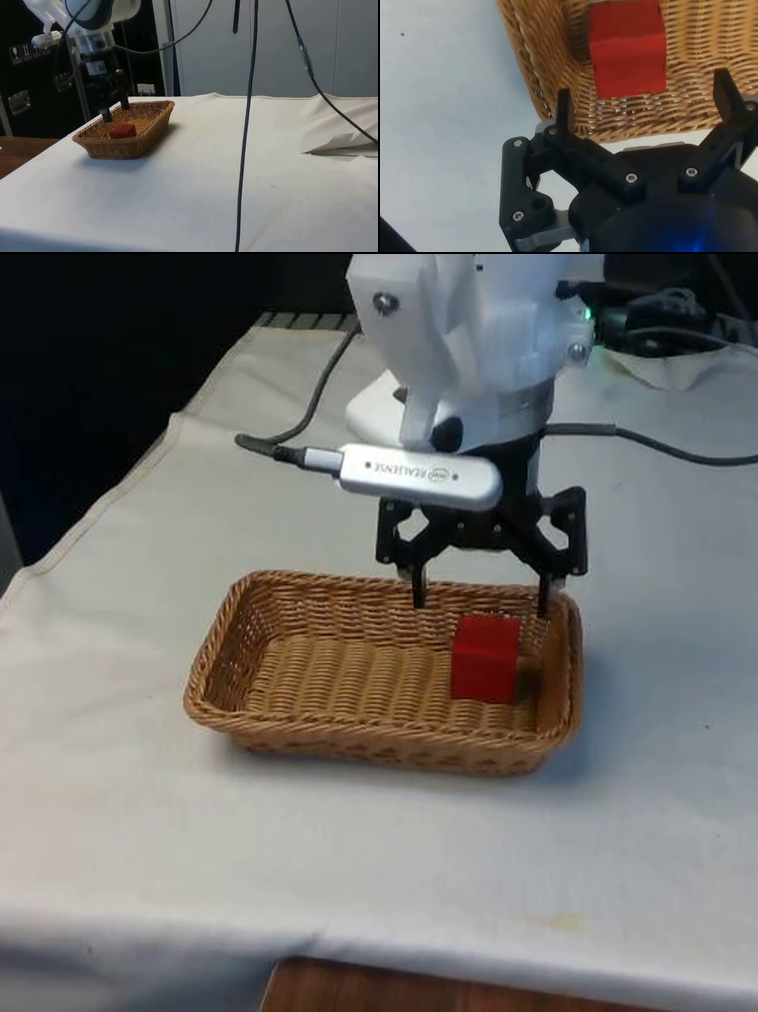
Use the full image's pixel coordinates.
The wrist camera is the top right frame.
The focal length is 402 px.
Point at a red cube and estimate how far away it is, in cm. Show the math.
Position in the image: (626, 45)
Opposite edges: (622, 1), (634, 95)
Span in the image = √((634 - 622)² + (95 - 1)²) = 95 px
Real span ≈ 6.8 cm
Distance = focal length × real span / span in the image = 402 × 6.8 / 95 = 28.8 cm
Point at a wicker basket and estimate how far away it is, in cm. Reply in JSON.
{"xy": [528, 49], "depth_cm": 26.1}
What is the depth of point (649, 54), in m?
0.266
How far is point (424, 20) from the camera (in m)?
0.318
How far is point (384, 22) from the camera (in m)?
0.318
